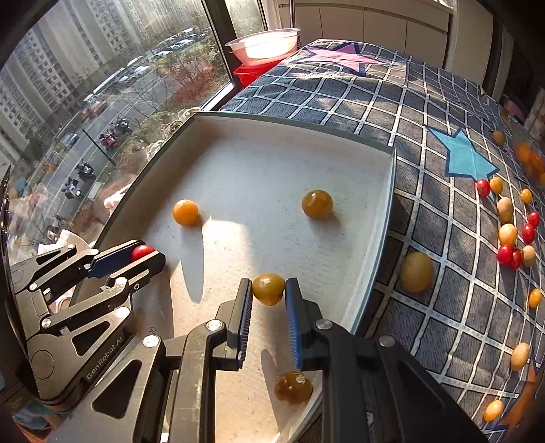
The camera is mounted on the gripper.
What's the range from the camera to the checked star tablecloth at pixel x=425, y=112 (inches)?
about 7.7in
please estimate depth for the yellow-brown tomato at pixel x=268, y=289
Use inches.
about 4.4in
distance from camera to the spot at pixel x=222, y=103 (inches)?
about 39.4in
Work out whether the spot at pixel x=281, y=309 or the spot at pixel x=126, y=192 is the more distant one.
the spot at pixel x=126, y=192
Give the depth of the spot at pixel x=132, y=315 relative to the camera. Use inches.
about 3.7in
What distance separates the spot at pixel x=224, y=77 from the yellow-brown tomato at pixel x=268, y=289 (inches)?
about 54.3in
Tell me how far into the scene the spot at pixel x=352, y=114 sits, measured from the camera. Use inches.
about 8.1in
